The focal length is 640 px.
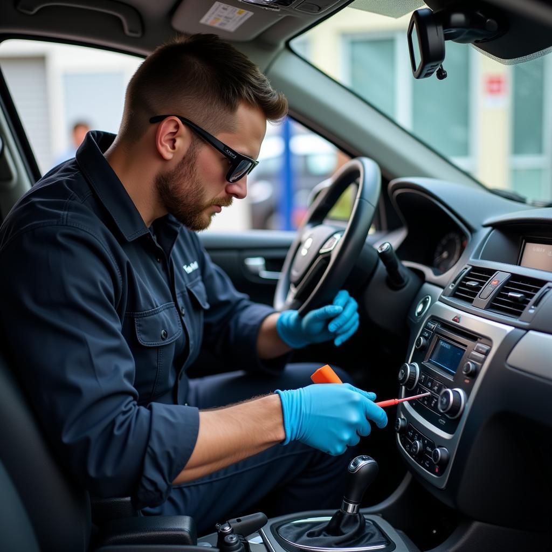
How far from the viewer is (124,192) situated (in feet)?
4.14

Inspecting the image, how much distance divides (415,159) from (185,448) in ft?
4.14

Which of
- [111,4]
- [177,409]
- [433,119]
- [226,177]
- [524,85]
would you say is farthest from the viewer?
[433,119]

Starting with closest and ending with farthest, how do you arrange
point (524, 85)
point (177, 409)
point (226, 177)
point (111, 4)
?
1. point (177, 409)
2. point (226, 177)
3. point (111, 4)
4. point (524, 85)

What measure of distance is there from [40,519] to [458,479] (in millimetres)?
771

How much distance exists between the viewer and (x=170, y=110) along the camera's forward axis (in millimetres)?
1293

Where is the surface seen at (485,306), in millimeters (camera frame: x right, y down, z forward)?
(424, 62, 1289)

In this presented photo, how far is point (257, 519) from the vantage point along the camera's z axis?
52.0 inches

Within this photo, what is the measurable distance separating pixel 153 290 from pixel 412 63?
0.69m

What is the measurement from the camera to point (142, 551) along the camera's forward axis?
1049 mm

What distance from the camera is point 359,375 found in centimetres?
200

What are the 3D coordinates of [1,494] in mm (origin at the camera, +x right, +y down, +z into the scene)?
(-403, 320, 933)

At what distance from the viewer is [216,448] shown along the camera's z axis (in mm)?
1093

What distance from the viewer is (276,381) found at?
179cm

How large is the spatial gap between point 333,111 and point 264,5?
53 cm

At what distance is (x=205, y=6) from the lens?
5.26ft

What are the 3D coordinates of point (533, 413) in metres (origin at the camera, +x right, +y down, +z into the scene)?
(0.45, 0.24, 1.12)

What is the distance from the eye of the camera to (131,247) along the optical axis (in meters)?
1.31

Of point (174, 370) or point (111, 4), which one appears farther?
point (111, 4)

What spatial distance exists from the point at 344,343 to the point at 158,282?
82 cm

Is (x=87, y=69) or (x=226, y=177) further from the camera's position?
(x=87, y=69)

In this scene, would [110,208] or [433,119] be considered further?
[433,119]

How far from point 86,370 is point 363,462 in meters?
0.66
